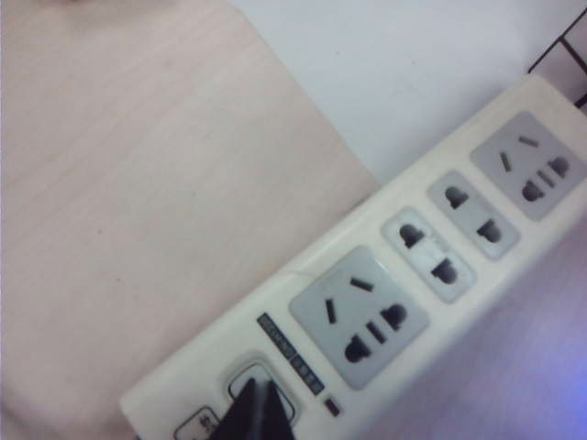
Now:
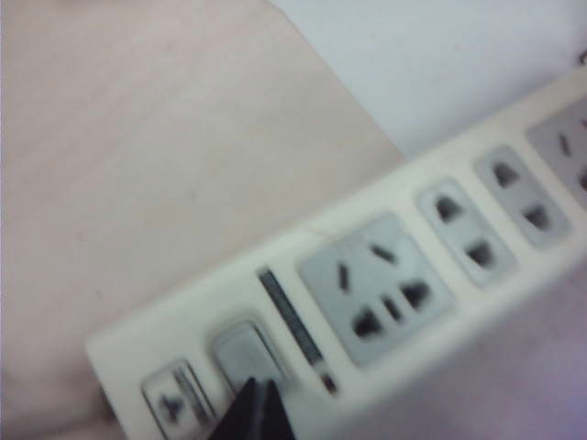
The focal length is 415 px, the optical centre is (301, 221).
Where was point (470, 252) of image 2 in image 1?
[434, 271]
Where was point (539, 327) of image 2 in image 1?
[512, 325]
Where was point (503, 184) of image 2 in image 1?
[455, 206]
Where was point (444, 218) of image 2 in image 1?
[409, 244]
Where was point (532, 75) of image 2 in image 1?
[484, 96]
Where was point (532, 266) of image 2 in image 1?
[488, 274]
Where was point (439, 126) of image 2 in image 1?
[404, 153]
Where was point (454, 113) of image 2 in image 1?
[416, 139]
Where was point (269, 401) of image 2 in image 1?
on the gripper
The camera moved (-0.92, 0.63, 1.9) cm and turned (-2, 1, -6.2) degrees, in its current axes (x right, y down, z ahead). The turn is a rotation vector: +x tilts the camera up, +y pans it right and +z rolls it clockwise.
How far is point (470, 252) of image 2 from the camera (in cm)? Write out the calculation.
Match in image 1: (434, 271)
Lens distortion: small
Corrected for the turn = (434, 271) rotated by (2, -1, 6.2) degrees = (420, 270)
Disparity in x = 420 − 470 = -50 px
Pixels from centre = 420 − 301 = 119 px
Depth = (focal length × move right − pixels from centre × move ahead) / disparity = (415 × (-0.92) − 119 × 1.9) / (-50) = (-381.8 − 226.1) / (-50) = -607.9 / (-50) = 12.2 cm
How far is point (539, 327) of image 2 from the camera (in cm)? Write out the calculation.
Match in image 1: (512, 325)
Lens distortion: small
Corrected for the turn = (512, 325) rotated by (2, -1, 6.2) degrees = (490, 330)
Disparity in x = 490 − 539 = -49 px
Pixels from centre = 490 − 301 = 189 px
Depth = (focal length × move right − pixels from centre × move ahead) / disparity = (415 × (-0.92) − 189 × 1.9) / (-49) = (-381.8 − 359.1) / (-49) = -740.9 / (-49) = 15.1 cm
